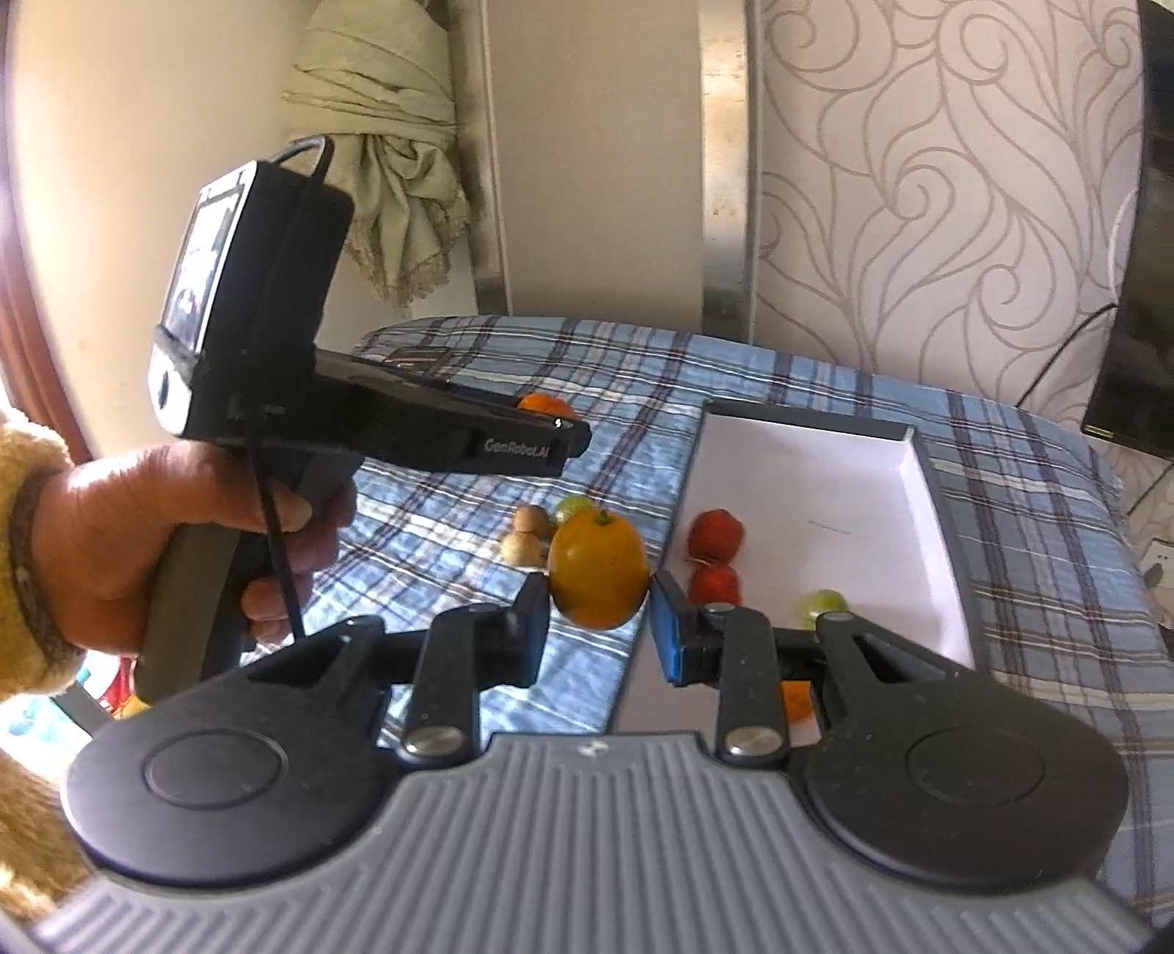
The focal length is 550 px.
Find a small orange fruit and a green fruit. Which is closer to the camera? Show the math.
Small orange fruit: pixel (596, 564), depth: about 12.8 cm
Green fruit: pixel (808, 604), depth: about 26.2 cm
Depths: 12.8 < 26.2
Closer to the camera: small orange fruit
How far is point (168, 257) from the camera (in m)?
0.45
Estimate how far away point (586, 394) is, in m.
0.51
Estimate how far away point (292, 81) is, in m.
0.48
